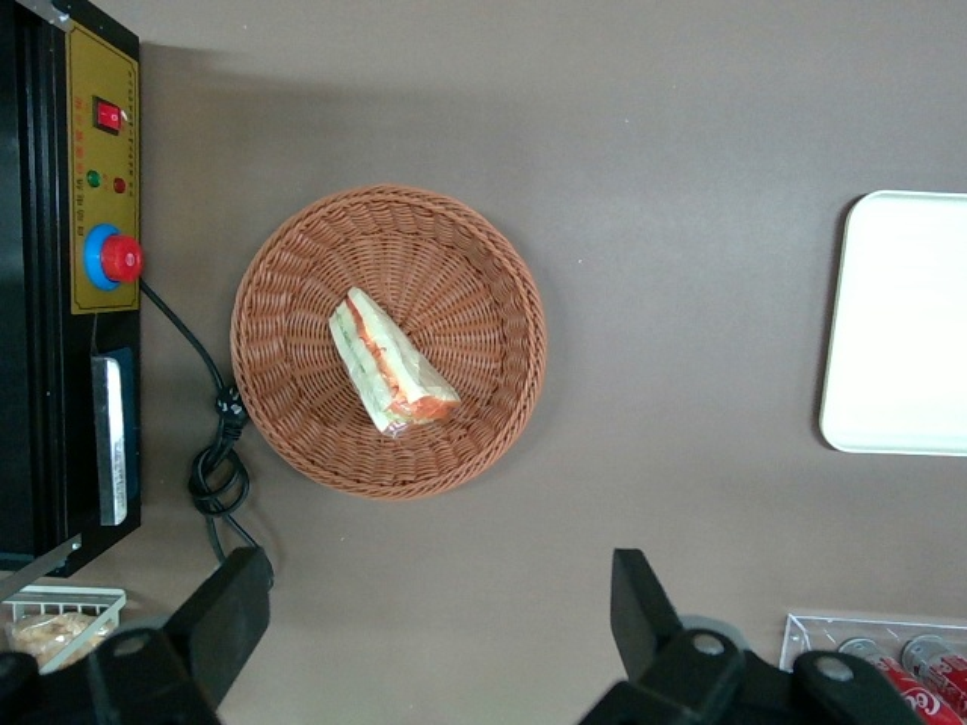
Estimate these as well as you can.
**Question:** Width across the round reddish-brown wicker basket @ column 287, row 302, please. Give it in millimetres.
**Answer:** 292

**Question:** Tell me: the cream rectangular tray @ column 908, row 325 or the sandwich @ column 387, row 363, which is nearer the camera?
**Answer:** sandwich

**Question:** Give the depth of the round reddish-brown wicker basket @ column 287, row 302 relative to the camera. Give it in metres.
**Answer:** 0.573

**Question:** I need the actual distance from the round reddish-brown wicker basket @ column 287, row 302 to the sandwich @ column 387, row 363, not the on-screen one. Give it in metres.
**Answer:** 0.146

